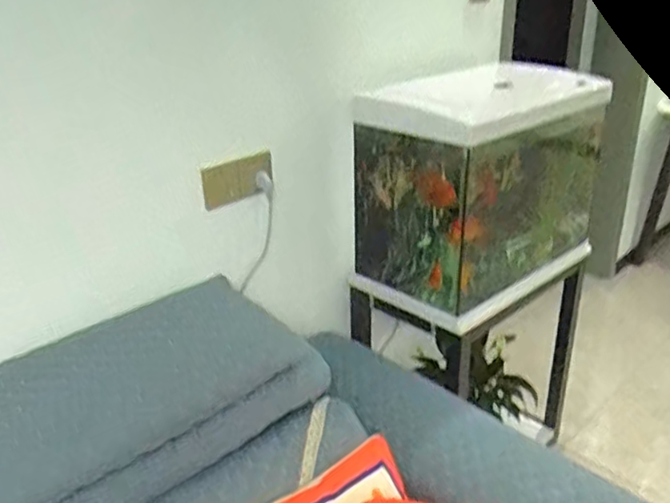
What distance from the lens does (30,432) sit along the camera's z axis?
0.88 m

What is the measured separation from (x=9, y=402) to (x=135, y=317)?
23.8cm

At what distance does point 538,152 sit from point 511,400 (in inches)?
26.53

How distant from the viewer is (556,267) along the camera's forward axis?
1.58 metres

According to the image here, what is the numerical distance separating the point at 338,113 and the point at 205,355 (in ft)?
2.08

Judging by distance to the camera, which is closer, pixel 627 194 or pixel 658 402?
pixel 658 402

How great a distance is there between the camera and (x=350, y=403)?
4.113 feet

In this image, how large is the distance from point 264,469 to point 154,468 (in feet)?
0.64

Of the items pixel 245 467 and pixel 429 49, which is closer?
pixel 245 467

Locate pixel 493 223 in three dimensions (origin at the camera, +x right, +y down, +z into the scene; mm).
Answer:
(361, -63, 1454)

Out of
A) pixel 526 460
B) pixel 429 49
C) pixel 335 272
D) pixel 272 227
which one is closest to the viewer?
pixel 526 460

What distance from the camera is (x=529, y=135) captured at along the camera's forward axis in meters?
1.42

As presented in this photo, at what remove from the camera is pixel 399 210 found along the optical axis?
1539mm

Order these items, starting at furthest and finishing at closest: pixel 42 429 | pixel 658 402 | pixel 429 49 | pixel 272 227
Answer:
pixel 658 402
pixel 429 49
pixel 272 227
pixel 42 429

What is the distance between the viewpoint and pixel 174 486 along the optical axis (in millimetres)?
1012

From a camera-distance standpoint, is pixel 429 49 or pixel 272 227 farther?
pixel 429 49

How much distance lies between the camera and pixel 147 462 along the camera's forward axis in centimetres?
97.1

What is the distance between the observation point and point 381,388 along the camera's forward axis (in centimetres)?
134.1

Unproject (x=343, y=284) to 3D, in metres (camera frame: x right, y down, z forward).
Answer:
(0.022, 0.081, 1.557)

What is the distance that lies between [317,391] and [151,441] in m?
0.34

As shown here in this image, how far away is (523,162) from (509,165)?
1.72 inches

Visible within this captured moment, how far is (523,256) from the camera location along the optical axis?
5.115ft

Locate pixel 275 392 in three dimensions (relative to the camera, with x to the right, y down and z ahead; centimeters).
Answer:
(-10.5, 25.1, 113.4)
